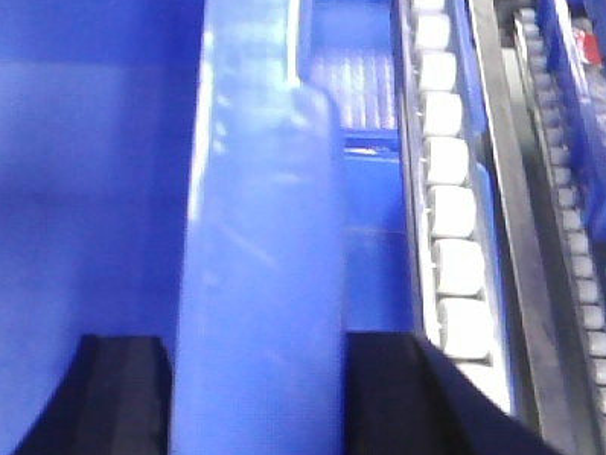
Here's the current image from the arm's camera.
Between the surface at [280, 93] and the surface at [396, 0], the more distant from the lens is the surface at [396, 0].
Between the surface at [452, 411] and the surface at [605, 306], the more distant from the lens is the surface at [605, 306].
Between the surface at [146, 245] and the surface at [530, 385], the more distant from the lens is the surface at [530, 385].
